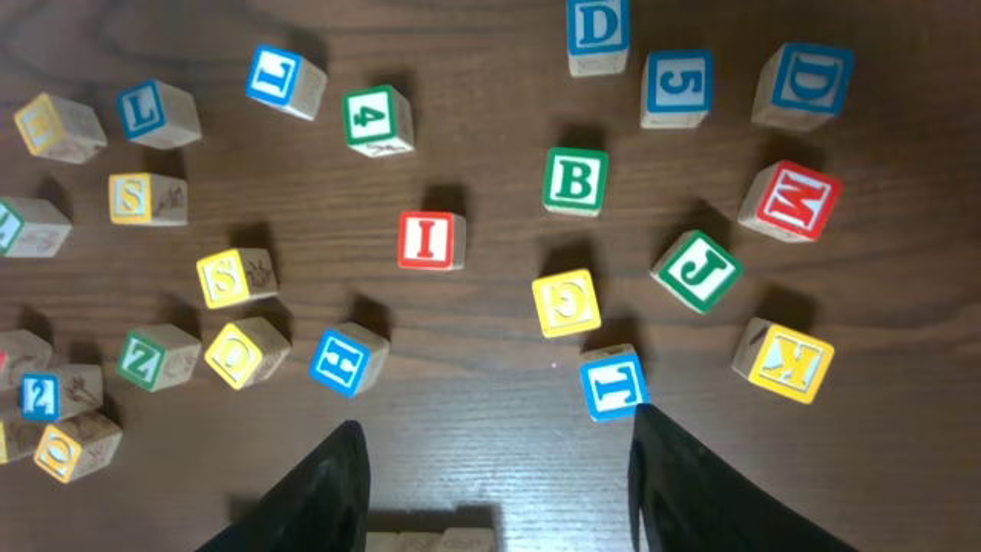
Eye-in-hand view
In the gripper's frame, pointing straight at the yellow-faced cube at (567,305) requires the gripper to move down.
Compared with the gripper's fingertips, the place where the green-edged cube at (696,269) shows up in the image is higher.
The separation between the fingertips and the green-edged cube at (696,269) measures 18.3 cm.
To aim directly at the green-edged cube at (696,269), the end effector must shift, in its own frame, down.
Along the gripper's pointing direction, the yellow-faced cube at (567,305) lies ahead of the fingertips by 15.3 cm.
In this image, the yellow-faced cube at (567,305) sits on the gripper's right.
